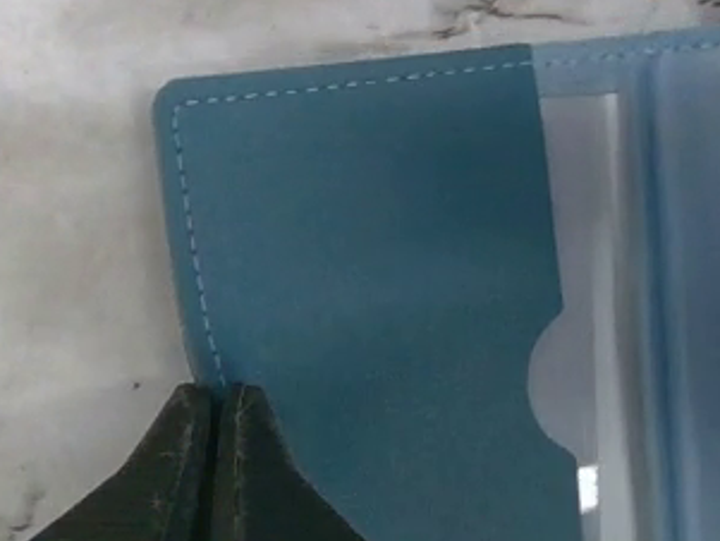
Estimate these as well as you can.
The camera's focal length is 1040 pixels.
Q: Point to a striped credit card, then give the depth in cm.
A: I can't see the striped credit card here.
Q: distance camera the point at (x=104, y=276)
Measure in cm. Reply in plain English.
A: As far as I can tell, the point at (x=104, y=276) is 15.5 cm from the camera.
Q: What's the distance to the open card holder near (x=374, y=266) from the camera position? Measure in cm. Reply in plain English.
A: Relative to the camera, the open card holder near (x=374, y=266) sits at a depth of 15.9 cm.
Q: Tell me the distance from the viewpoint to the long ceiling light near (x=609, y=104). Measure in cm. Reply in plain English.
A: No long ceiling light in view, so I can't say.
